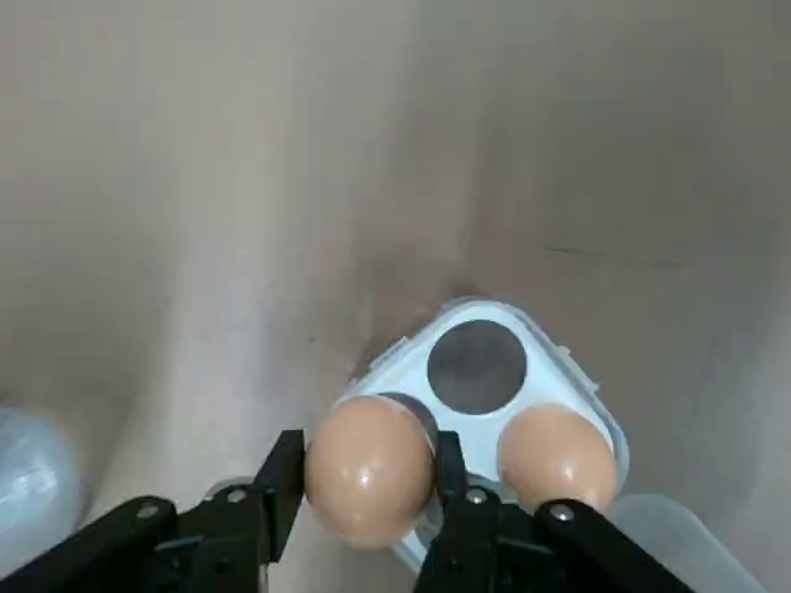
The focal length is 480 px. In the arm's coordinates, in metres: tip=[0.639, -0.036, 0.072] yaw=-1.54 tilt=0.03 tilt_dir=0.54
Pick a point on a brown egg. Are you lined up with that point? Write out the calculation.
Brown egg: pixel (368, 476)
Spot straight below the gripper: (372, 458)
Error right in the image ≈ 0.001 m
Error up in the image ≈ 0.006 m (measured in the arm's xy plane; from this camera angle, the point appears below the landing spot)
Image right, in the arm's axes = (cos(yaw), sin(yaw)) = (cos(-1.54), sin(-1.54)) = (0.031, -1.000)
Image up, in the arm's axes = (-sin(yaw), cos(yaw)) = (1.000, 0.031)
Move = error right × image right + error up × image up = 0.001 × (0.031, -1.000) + 0.006 × (1.000, 0.031) = (0.006, -0.001) m
New position = tip + move = (0.639, -0.036) + (0.006, -0.001) = (0.645, -0.037) m
Distance to move = √(0.006² + (-0.001)²) = 0.006 m
Lined up (within 0.02 m)? 0.006 < 0.02, so yes
